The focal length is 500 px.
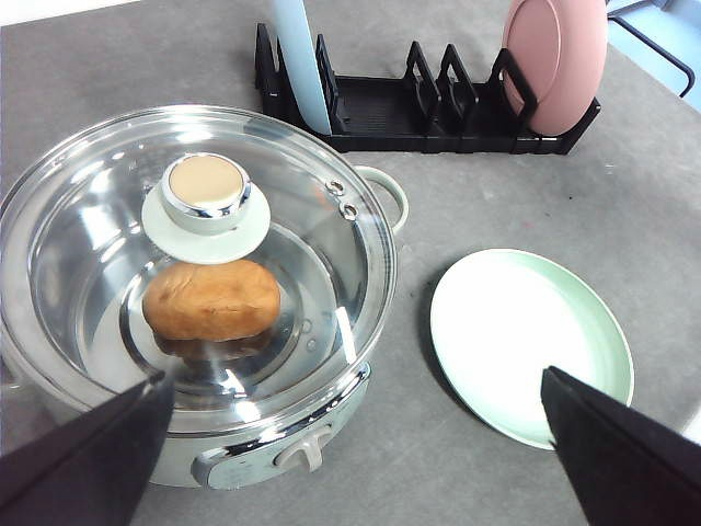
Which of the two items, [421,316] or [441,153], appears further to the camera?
[441,153]

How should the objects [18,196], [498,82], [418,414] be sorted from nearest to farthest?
1. [18,196]
2. [418,414]
3. [498,82]

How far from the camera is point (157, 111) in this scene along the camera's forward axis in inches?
14.22

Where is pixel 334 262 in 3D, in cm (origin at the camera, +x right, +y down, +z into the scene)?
(-2.5, 0.0, 41.8)

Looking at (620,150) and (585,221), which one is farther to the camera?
(620,150)

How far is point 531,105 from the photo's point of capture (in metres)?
0.600

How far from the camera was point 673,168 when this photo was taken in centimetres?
71.8

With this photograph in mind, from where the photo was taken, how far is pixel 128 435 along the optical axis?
88 millimetres

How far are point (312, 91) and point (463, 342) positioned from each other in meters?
0.277

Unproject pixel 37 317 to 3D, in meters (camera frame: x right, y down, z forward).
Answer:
(-0.184, 0.031, 0.281)

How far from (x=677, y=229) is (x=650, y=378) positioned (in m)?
0.240

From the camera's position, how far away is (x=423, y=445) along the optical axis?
417 mm

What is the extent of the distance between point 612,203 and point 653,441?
63.8 centimetres

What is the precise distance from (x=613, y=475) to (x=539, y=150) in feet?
2.084

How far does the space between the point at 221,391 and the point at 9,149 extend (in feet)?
1.098

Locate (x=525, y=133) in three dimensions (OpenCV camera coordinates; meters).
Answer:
(0.206, -0.166, 0.641)

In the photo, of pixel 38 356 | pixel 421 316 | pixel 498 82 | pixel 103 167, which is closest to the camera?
pixel 38 356

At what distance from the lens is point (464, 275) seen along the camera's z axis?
1.669 feet

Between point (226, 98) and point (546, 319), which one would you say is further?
point (226, 98)

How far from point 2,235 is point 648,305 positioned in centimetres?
59.9

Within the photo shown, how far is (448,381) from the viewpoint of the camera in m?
0.456

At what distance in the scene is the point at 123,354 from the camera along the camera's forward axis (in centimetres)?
36.9

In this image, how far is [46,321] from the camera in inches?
11.26
